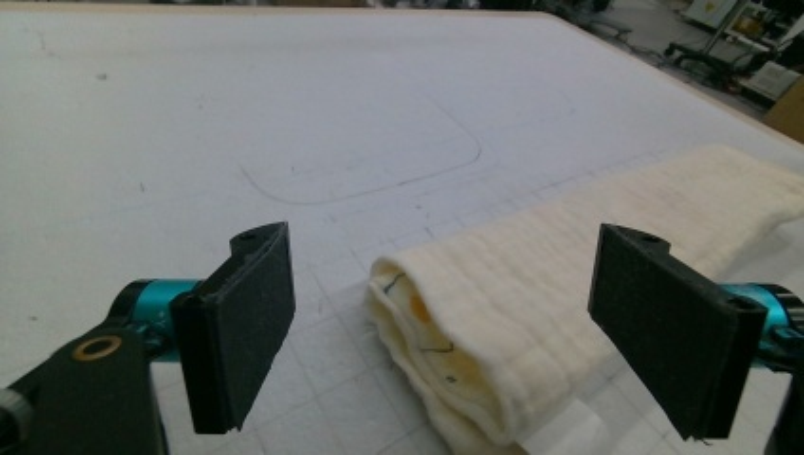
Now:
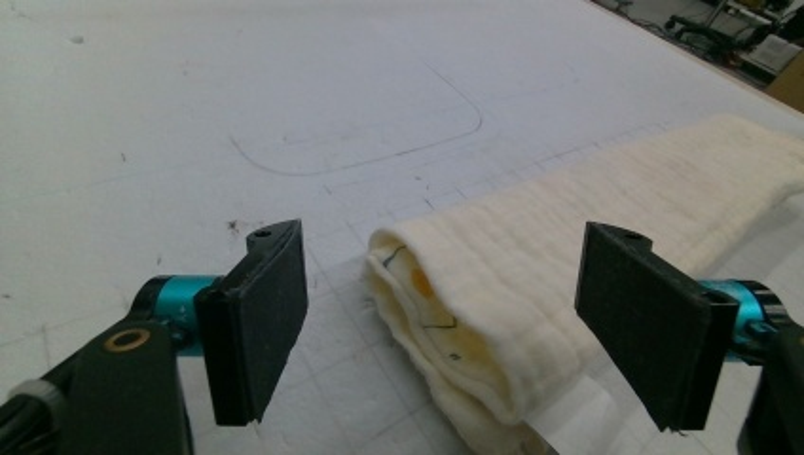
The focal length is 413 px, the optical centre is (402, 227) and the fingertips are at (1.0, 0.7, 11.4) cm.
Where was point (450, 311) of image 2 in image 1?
[446, 336]
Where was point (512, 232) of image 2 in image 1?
[507, 260]
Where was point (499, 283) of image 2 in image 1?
[493, 309]
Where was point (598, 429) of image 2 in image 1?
[588, 450]
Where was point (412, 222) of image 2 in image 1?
[411, 251]
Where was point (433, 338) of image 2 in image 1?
[430, 361]
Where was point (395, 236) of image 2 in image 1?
[395, 264]
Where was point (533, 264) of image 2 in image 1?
[526, 291]
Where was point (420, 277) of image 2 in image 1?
[418, 304]
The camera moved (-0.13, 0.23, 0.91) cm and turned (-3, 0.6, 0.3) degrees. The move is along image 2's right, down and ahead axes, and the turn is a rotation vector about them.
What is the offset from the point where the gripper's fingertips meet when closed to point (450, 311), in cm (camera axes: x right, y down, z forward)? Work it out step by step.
Match in image 1: (446, 336)
Lens distortion: small
With the camera's turn undone = (446, 336) rotated by (3, -0.6, -0.3) degrees = (442, 313)
Parallax in x = 442 − 450 = -8 px, too small to triangulate
Estimated depth ≈ 11.3 cm
Right of the camera = (x − centre x) × depth / focal length = (450 − 402) × 11.3 / 413 = 1.3 cm
Down from the camera = (y − centre y) × depth / focal length = (311 − 227) × 11.3 / 413 = 2.3 cm
From the fingertips = (right, down, depth) − fingertips = (1.3, 2.3, 11.3) − (1.0, 0.7, 11.4) = (0.3, 1.6, -0.1) cm
Would closing now pinch that exact spot? maybe
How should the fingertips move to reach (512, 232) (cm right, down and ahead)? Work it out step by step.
Match in image 1: (507, 260)
Lens distortion: small
With the camera's turn undone = (507, 260) rotated by (3, -0.6, -0.3) degrees = (502, 238)
Parallax in x = 502 − 512 = -10 px
Pixels from centre = 502 − 402 = 100 px
Depth = (focal length × move right − pixels from centre × move ahead) / parallax = (413 × (-0.13) − 100 × 0.91) / (-10) = (-53.69 − 91) / (-10) = -144.69 / (-10) = 14.5 cm
Right of the camera = (x − centre x) × depth / focal length = (512 − 402) × 14.5 / 413 = 3.9 cm
Down from the camera = (y − centre y) × depth / focal length = (232 − 227) × 14.5 / 413 = 0.2 cm
From the fingertips = (right, down, depth) − fingertips = (3.9, 0.2, 14.5) − (1.0, 0.7, 11.4) = (2.9, -0.5, 3.1) cm
Would closing now pinch that exact spot? no
